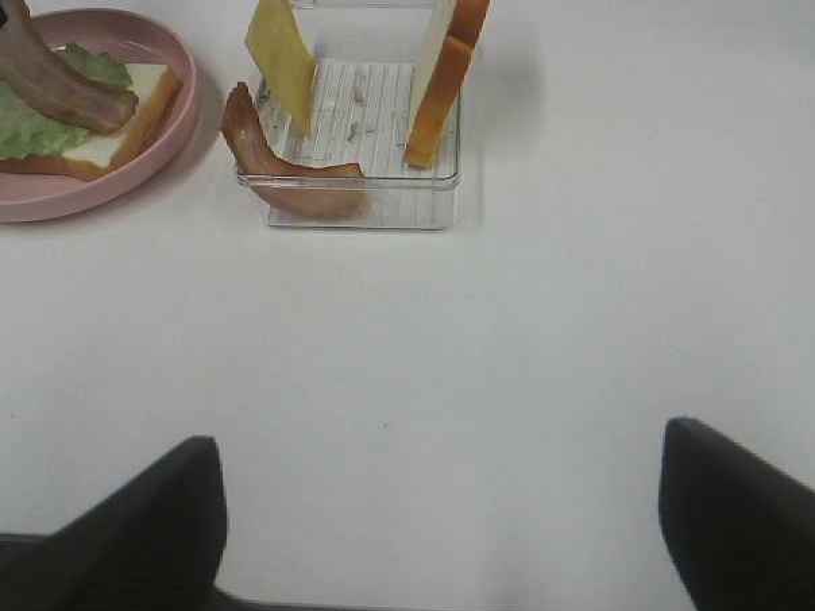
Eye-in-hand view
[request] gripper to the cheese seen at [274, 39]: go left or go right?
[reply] Should be left.
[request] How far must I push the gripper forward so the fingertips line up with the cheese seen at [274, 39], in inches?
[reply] 15.2 inches or so.
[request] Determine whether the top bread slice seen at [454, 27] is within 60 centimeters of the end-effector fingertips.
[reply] Yes
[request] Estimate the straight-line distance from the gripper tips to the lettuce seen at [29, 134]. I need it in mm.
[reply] Approximately 436 millimeters.
